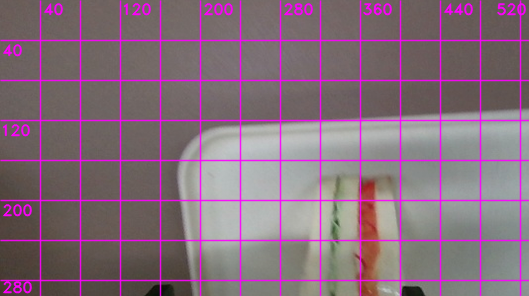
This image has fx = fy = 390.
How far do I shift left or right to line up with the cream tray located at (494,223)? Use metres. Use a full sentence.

The lateral offset of the cream tray located at (494,223) from the gripper fingertips is 0.131 meters to the right.

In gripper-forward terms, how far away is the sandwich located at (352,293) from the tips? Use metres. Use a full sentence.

Along where the gripper points, the separation between its tips and the sandwich located at (352,293) is 0.021 meters.

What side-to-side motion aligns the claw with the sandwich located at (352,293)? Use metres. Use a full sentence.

Laterally, the sandwich located at (352,293) lies away from the gripper tips by 0.028 meters to the right.

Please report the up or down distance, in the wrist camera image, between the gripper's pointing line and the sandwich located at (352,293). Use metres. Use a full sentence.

The up/down offset of the sandwich located at (352,293) from the tool axis, in the tool frame, is 0.012 meters down.

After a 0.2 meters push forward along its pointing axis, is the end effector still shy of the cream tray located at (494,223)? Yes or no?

No.

